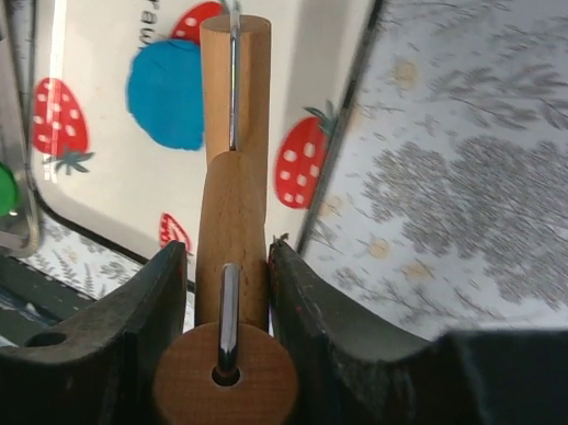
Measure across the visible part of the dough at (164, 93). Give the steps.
True size ≈ 8.0 cm
Opposite edges: (161, 40), (167, 147)
Size in the image = √((167 - 161)² + (147 - 40)²) = 107 px
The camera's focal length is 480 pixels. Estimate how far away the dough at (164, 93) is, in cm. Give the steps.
Depth = focal length · true size / size in the image = 480 · 8.0 / 107 = 35.9 cm
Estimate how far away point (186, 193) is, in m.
0.38
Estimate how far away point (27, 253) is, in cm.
49.7
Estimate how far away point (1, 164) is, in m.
0.48
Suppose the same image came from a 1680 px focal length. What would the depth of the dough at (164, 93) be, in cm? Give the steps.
Depth = focal length · true size / size in the image = 1680 · 8.0 / 107 = 125.6 cm
